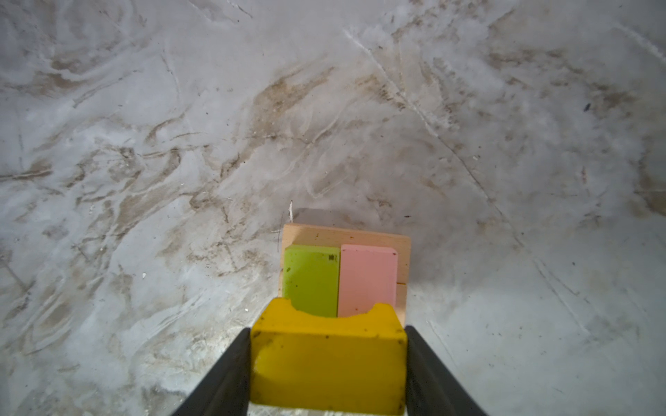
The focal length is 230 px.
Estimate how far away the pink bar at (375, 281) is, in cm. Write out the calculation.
Real size ≈ 2.8 cm
Endpoints: (340, 280), (396, 282)
Size in pixels = √((396 - 340)² + (282 - 280)²) = 56 px
Distance from the camera = focal length · real size / size in pixels = 230 · 2.8 / 56 = 11.5 cm
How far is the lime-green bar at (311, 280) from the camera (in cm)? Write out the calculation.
Real size ≈ 3.0 cm
Endpoints: (282, 279), (339, 282)
Size in pixels = √((339 - 282)² + (282 - 279)²) = 57 px
Distance from the camera = focal length · real size / size in pixels = 230 · 3.0 / 57 = 12.1 cm
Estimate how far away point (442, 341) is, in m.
0.144
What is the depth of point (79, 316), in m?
0.166
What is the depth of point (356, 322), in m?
0.091
